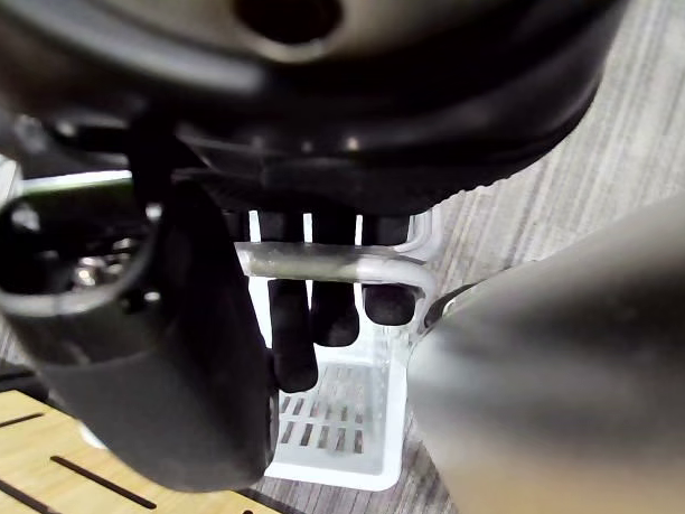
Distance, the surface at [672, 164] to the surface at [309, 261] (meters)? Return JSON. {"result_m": 0.74}
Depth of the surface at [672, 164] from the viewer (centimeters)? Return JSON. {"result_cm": 56}
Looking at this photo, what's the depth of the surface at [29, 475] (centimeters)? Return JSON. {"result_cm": 37}
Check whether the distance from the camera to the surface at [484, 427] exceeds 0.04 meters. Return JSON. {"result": true}
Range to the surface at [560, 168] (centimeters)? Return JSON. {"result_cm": 59}
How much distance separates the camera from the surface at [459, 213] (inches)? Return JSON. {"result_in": 25}
